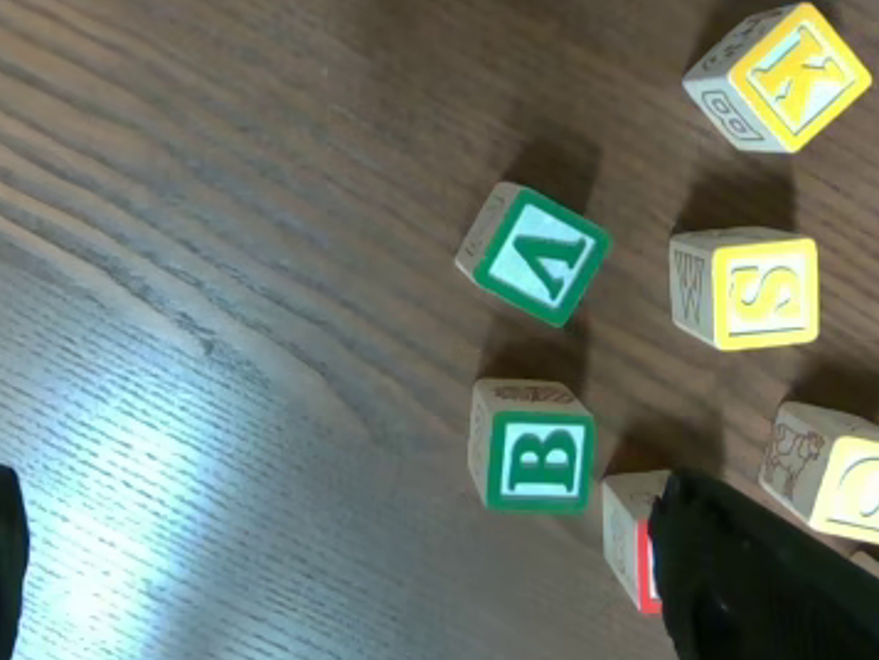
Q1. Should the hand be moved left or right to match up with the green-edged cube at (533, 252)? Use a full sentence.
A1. Relative to my fingers, the green-edged cube at (533, 252) is on my right.

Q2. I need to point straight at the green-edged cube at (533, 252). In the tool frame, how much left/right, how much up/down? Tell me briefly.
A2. Go 2.2 inches to the right and 1.2 inches down.

